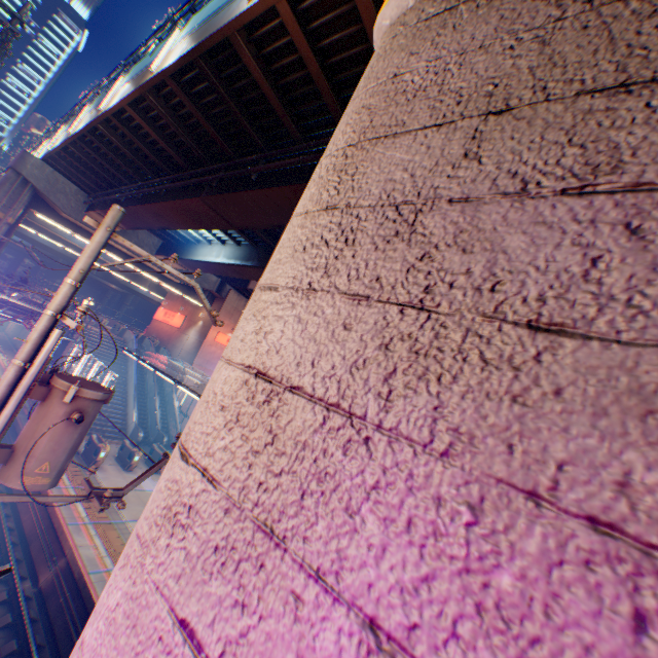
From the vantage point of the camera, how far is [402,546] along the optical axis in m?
0.79

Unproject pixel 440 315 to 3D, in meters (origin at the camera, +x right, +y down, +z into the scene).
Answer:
(0.33, -0.04, 0.98)

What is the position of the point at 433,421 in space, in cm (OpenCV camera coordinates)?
(28, 24, 87)

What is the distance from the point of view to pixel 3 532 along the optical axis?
1289 centimetres

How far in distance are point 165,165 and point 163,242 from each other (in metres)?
13.9

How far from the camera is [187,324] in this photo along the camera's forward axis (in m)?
35.3

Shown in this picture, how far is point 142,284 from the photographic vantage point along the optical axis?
4166cm

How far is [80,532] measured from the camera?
43.0 ft

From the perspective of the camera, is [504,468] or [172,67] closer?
[504,468]

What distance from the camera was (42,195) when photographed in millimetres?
22453

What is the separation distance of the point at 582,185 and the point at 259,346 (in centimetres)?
119

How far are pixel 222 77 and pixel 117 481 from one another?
19.8m

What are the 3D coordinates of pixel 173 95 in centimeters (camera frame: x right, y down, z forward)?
(-527, -791, 1112)

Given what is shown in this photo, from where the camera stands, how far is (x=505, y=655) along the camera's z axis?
2.05ft

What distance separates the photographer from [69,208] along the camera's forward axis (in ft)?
75.5

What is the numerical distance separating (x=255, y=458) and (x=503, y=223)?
1.10 m

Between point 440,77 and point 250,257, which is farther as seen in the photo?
point 250,257

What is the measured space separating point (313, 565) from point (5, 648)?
14.7 m

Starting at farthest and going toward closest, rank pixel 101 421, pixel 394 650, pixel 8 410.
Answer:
1. pixel 101 421
2. pixel 8 410
3. pixel 394 650

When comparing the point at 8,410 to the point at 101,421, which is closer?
the point at 8,410

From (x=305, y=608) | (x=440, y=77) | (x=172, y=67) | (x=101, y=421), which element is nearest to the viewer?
(x=305, y=608)

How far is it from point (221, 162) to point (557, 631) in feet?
50.8

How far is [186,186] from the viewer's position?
553 inches
